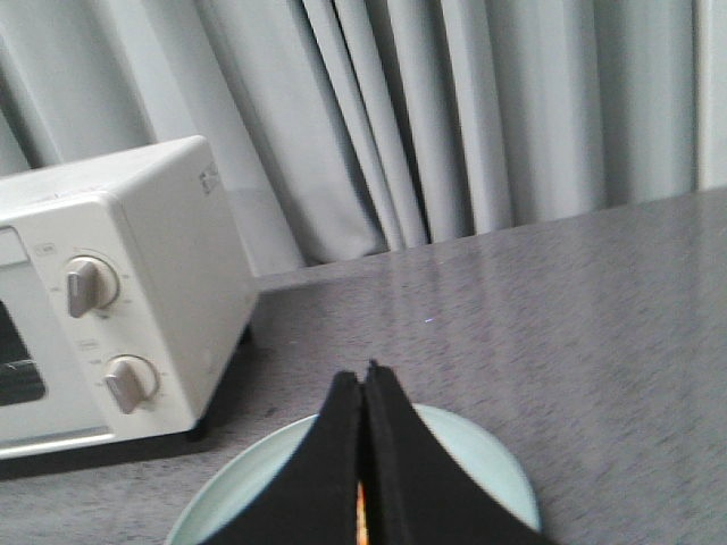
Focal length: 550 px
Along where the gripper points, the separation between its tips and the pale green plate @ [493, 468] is 151 mm.
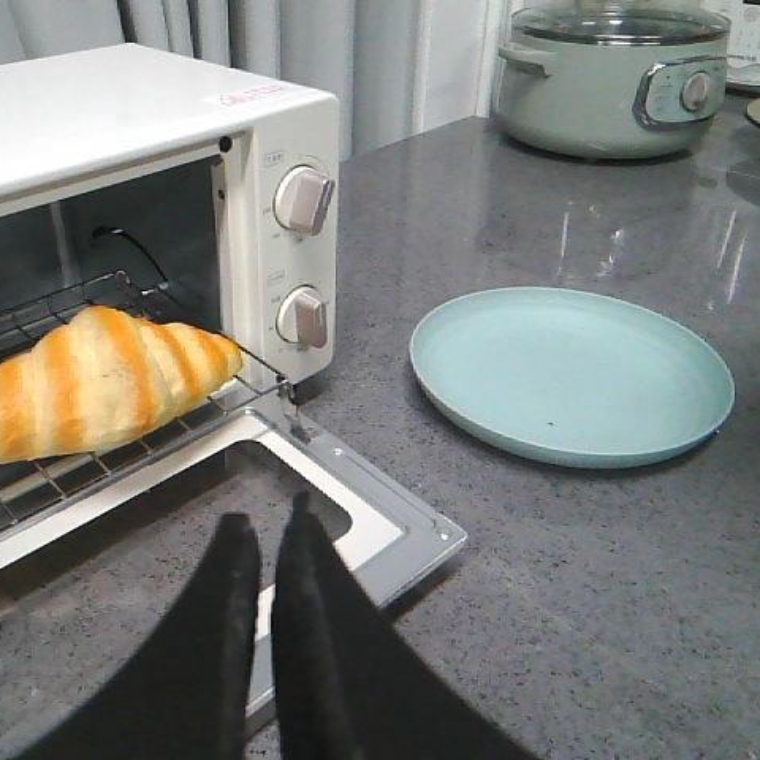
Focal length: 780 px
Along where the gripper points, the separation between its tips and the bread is 230 mm.
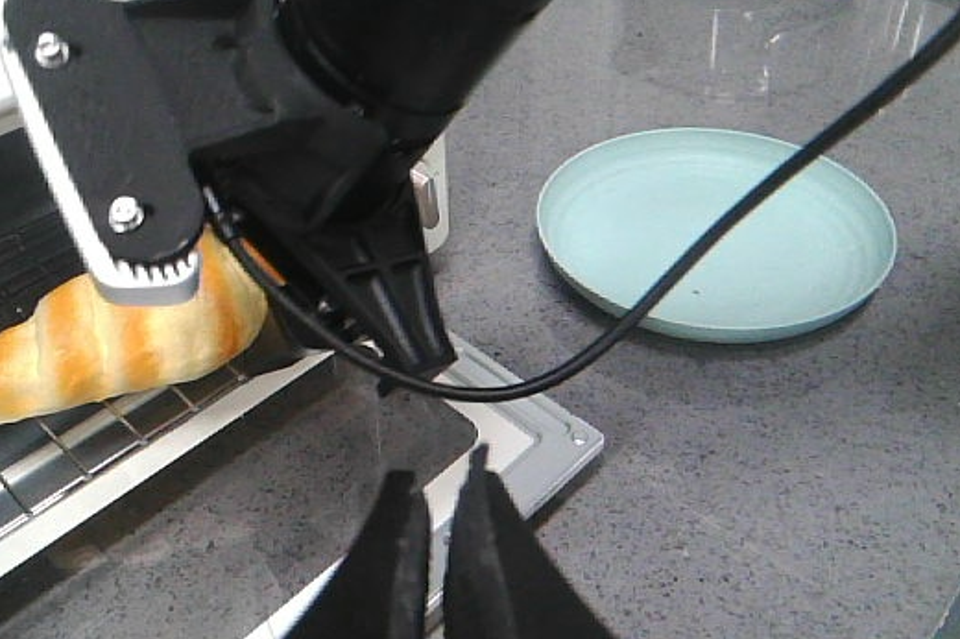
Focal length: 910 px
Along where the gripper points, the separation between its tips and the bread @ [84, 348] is 217 mm.
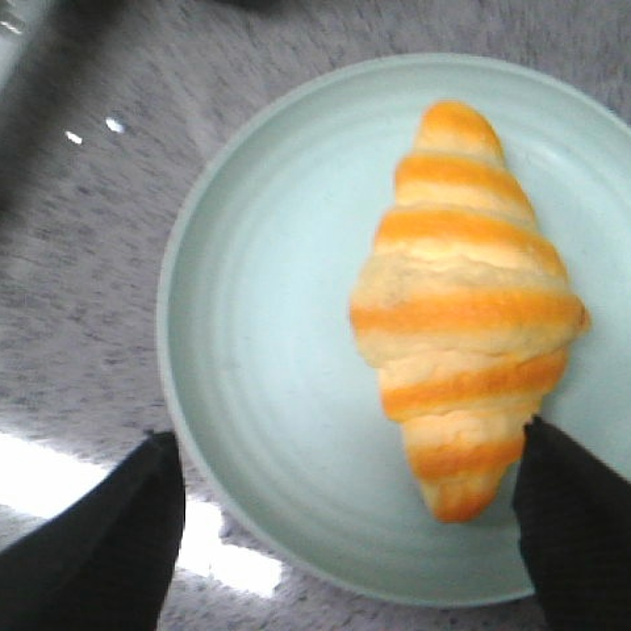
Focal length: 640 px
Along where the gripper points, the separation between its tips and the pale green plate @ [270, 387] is 117 mm.
